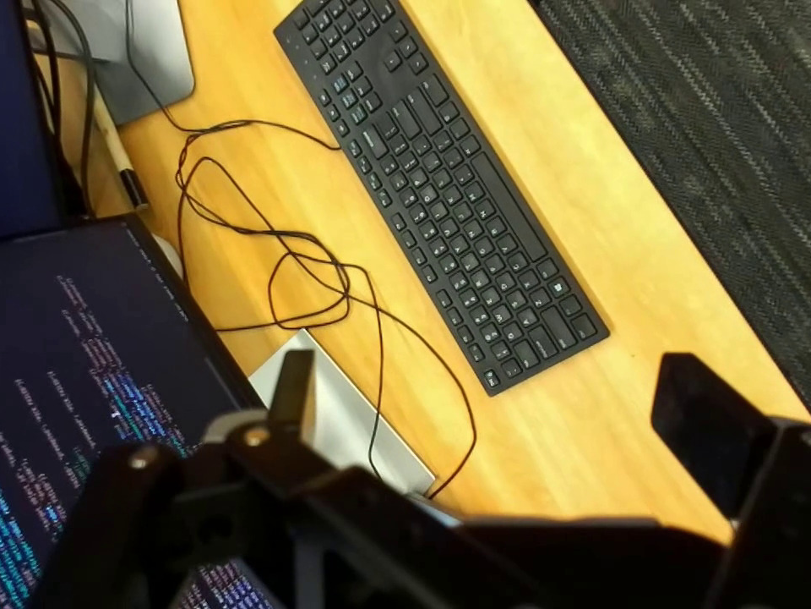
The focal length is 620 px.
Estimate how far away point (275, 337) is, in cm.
76.1
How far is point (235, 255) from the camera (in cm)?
78.6
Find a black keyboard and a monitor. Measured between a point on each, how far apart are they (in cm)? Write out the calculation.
Black keyboard: at (519, 314), depth ≈ 58.3 cm
Monitor: at (27, 349), depth ≈ 51.1 cm
Offset across the image ≈ 42.4 cm
Depth offset = 58.3 − 51.1 = 7.2 cm
Total distance = √(offset across the image² + depth offset²) = √(42.4² + 7.2²) = 43.0 cm
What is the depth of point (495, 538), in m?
0.088
